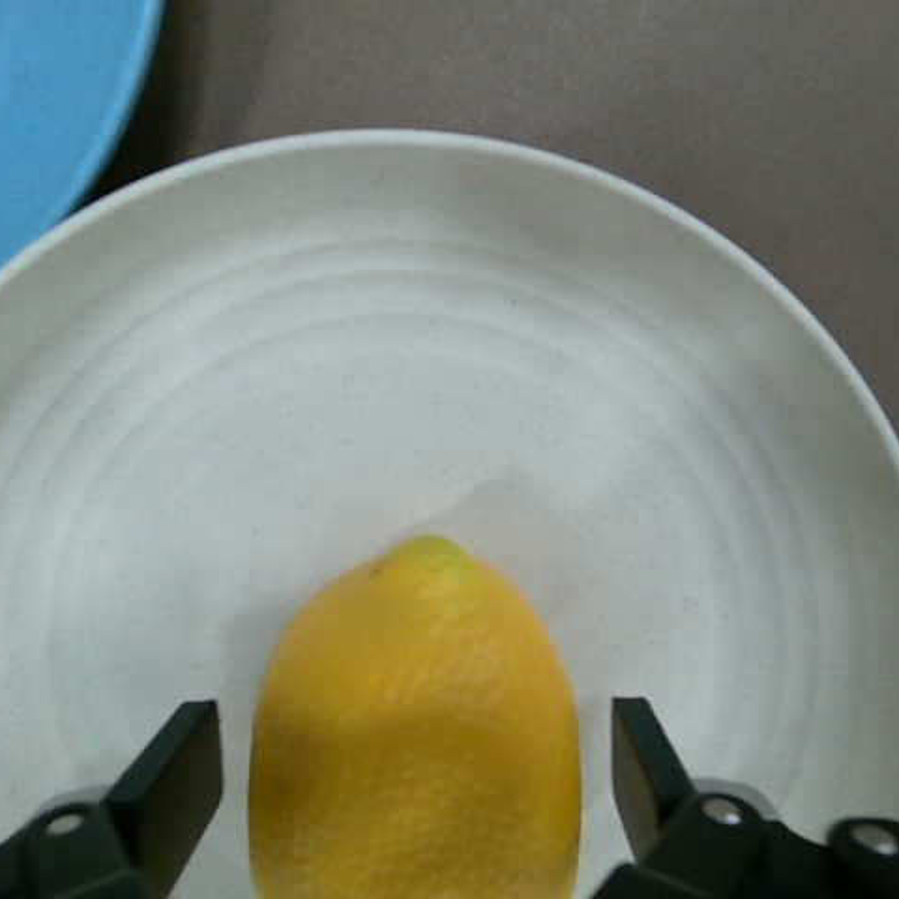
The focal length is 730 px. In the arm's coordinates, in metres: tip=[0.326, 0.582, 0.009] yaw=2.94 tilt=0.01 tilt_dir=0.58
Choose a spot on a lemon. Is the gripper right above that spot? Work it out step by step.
Lemon: pixel (414, 740)
Spot straight below the gripper: (415, 716)
Offset right in the image ~ 0.003 m
Offset up in the image ~ 0.017 m (measured in the arm's xy plane; from this camera angle, the point appears below the landing spot)
Image right, in the arm's axes = (cos(yaw), sin(yaw)) = (cos(2.94), sin(2.94)) = (-0.980, 0.200)
Image up, in the arm's axes = (-sin(yaw), cos(yaw)) = (-0.200, -0.980)
Move = offset right * image right + offset up * image up = 0.003 * (-0.980, 0.200) + 0.017 * (-0.200, -0.980) = (-0.006, -0.016) m
Target = tip + move = (0.326, 0.582) + (-0.006, -0.016) = (0.320, 0.566) m
Distance to move = sqrt((-0.006)**2 + (-0.016)**2) = 0.017 m
Lined up (within 0.02 m)? 0.017 < 0.02, so yes
